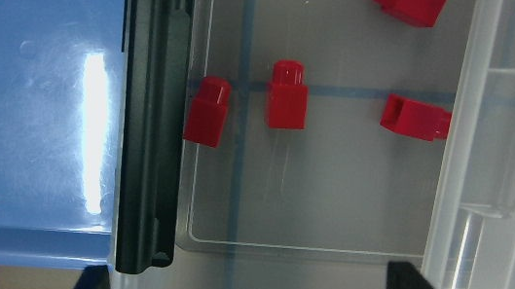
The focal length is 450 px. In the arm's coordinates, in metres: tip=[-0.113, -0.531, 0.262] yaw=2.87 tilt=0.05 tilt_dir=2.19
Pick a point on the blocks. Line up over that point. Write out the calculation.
Blocks: pixel (287, 95)
Going straight down, the gripper lands at: (215, 140)
Gap right in the image ≈ 0.060 m
Gap up in the image ≈ 0.037 m
Image right, in the arm's axes = (cos(yaw), sin(yaw)) = (cos(2.87), sin(2.87)) = (-0.963, 0.268)
Image up, in the arm's axes = (-sin(yaw), cos(yaw)) = (-0.268, -0.963)
Move = gap right × image right + gap up × image up = 0.060 × (-0.963, 0.268) + 0.037 × (-0.268, -0.963) = (-0.068, -0.020) m
Goal = tip + move = (-0.113, -0.531) + (-0.068, -0.020) = (-0.181, -0.551) m
Distance to move = √((-0.068)² + (-0.020)²) = 0.071 m
Lined up already (within 0.02 m)? 0.071 ≥ 0.02, so no
